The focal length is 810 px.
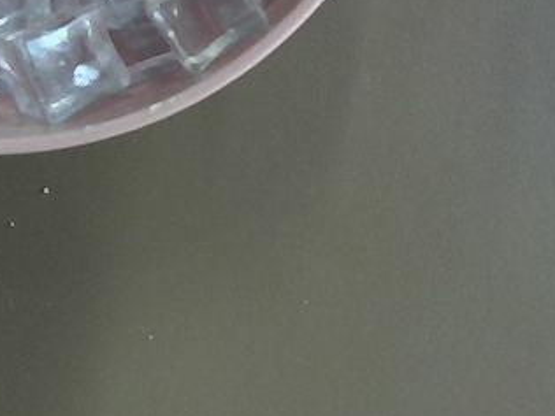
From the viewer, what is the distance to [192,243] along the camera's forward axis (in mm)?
279

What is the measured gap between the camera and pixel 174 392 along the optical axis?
285 mm

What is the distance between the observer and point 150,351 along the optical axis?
0.283 meters

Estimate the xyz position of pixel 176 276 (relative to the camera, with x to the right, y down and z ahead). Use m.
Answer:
(-0.035, 0.023, 0.280)

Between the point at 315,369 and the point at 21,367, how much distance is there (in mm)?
101

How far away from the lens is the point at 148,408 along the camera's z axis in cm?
28.6

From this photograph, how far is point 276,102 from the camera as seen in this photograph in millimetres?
273

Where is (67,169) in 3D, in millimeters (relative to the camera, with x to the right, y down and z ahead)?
(-71, -13, 274)

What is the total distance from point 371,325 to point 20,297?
12.1 centimetres

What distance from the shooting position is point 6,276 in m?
0.278

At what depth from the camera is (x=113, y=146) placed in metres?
0.274

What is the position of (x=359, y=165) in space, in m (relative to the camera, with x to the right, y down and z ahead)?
(0.028, -0.014, 0.277)

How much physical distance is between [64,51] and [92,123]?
25 mm

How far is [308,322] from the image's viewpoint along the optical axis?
283 millimetres

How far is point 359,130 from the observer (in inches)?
10.84

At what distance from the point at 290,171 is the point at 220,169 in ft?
0.079

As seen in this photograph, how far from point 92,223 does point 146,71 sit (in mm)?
88
